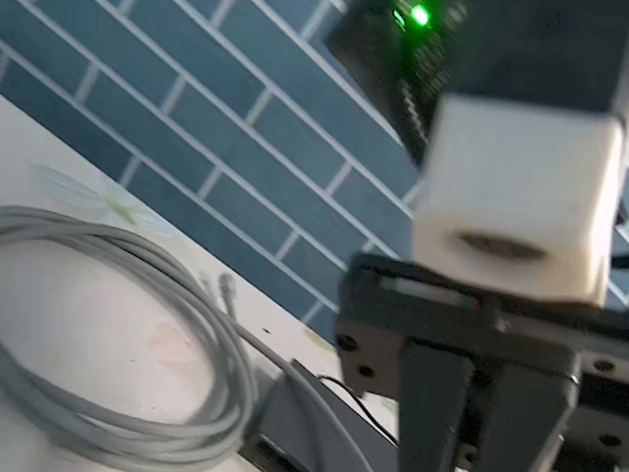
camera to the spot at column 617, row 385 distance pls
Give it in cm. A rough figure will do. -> The depth is 15 centimeters.
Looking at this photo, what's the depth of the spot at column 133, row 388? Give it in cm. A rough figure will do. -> Roughly 33 centimeters.
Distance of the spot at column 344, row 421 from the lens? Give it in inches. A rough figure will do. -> Depth: 16 inches.
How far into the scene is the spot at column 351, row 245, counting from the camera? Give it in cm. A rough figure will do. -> Looks like 60 centimeters.
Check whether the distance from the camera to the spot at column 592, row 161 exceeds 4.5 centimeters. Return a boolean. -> true
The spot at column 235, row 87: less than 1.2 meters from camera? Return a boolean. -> true
